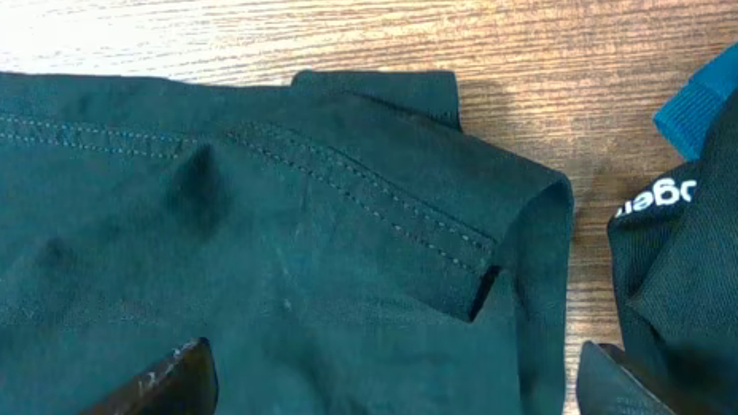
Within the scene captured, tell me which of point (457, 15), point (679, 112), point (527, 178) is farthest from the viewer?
point (457, 15)

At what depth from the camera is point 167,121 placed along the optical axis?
7.44 inches

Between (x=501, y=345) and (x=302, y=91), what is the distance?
0.106m

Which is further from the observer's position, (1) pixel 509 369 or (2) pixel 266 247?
(2) pixel 266 247

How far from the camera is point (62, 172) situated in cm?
20.2

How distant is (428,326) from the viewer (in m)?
0.176

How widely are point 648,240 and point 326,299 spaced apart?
10.7 cm

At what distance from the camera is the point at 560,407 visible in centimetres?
17.0

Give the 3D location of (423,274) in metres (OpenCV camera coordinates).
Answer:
(0.014, 0.017, 0.130)

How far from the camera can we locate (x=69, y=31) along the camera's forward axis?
8.72 inches

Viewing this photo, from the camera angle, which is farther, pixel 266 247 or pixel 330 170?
pixel 266 247

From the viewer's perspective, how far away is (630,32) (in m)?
0.174

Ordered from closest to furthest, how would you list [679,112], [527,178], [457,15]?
[527,178], [679,112], [457,15]

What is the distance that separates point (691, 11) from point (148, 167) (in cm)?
20.0

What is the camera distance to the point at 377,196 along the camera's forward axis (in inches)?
5.27

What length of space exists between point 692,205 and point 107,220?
19.0 centimetres

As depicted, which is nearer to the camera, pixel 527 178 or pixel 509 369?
pixel 527 178

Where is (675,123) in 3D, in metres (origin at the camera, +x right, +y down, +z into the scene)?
(0.101, -0.028, 0.160)

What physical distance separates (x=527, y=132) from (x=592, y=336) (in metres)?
0.073

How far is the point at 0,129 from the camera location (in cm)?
20.6

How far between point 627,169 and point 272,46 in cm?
14.0

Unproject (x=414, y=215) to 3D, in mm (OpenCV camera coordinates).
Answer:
(12, 2, 129)

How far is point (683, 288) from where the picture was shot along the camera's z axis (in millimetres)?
140
